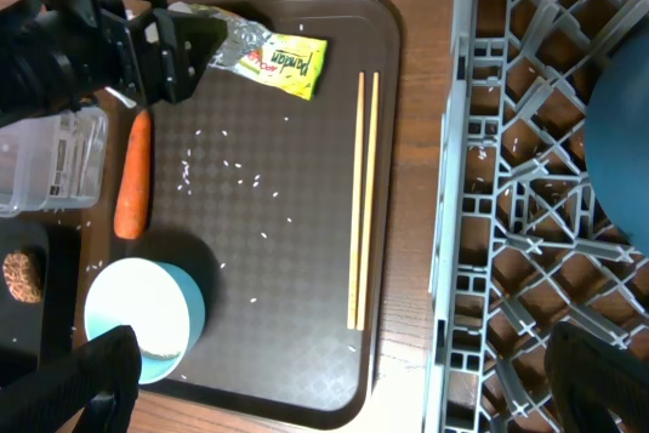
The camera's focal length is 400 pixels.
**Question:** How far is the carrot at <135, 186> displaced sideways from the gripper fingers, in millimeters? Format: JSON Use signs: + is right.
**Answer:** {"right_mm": -220}

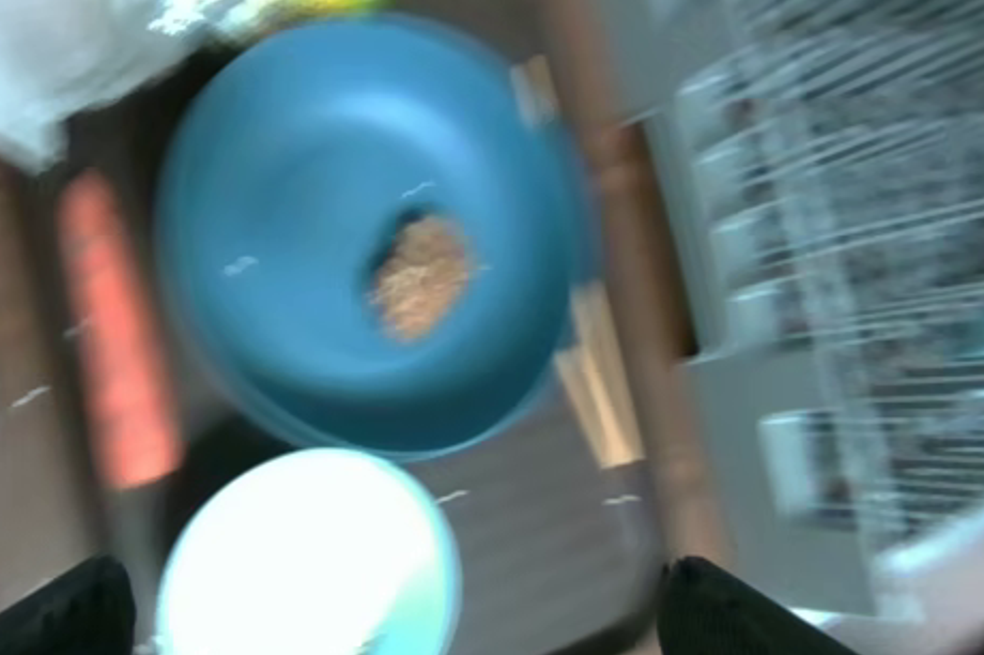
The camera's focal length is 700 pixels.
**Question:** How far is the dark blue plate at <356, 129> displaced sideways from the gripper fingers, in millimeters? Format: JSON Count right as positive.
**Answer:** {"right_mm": -23}

